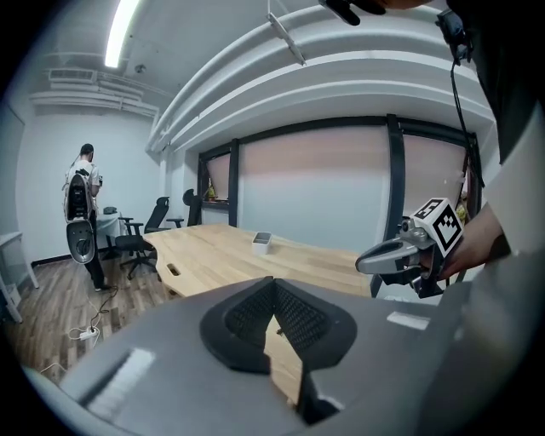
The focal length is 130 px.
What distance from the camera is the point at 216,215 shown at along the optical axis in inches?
78.48

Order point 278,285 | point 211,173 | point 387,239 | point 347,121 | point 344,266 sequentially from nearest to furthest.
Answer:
point 278,285
point 344,266
point 387,239
point 347,121
point 211,173

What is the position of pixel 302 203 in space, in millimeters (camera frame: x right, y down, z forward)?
(299, -121, 1207)

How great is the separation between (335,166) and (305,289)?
3.826 feet

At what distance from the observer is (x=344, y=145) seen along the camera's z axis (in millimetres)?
934

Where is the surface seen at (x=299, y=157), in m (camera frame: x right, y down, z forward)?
(0.272, -0.565, 1.180)

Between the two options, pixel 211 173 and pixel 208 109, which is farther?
pixel 211 173

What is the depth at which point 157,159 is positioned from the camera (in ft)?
6.786

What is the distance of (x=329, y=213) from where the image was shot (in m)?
1.072

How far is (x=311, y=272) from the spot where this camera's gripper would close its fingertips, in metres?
0.471

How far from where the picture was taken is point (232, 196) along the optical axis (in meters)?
1.629

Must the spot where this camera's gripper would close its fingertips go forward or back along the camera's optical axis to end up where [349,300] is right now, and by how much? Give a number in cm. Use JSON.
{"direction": "back", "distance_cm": 5.3}

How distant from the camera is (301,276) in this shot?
0.486 meters

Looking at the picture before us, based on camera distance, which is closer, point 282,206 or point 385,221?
point 385,221

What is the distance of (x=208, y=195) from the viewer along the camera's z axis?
7.361 feet

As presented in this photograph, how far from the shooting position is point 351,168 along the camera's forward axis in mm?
934

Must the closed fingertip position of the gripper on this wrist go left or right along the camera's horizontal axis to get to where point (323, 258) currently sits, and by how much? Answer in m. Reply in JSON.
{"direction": "right", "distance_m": 0.266}

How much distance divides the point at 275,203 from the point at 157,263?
1.143 meters

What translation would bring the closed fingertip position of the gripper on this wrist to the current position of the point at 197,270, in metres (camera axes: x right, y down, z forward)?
(-0.320, 0.180, 0.369)

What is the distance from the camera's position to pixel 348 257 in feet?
2.076

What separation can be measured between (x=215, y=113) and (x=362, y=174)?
1.628 metres

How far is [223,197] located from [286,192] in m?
1.158

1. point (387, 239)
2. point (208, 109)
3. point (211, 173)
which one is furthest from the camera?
point (211, 173)

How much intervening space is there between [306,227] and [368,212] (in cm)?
56.5

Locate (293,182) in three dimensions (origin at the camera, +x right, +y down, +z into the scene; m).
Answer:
(0.217, -0.329, 1.245)

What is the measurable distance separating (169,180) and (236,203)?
1.821 metres

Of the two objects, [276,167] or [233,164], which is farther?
[233,164]
